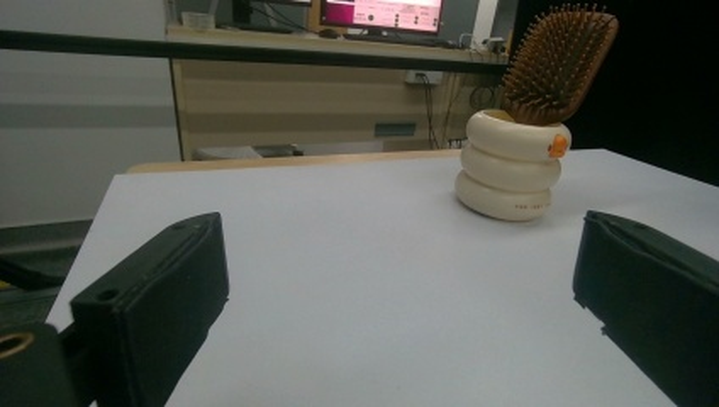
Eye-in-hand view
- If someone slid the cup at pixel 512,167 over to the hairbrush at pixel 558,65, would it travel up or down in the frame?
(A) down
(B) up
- (B)
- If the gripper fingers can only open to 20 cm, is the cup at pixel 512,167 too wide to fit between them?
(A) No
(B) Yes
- (A)
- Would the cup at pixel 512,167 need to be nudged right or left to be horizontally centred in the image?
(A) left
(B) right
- (A)
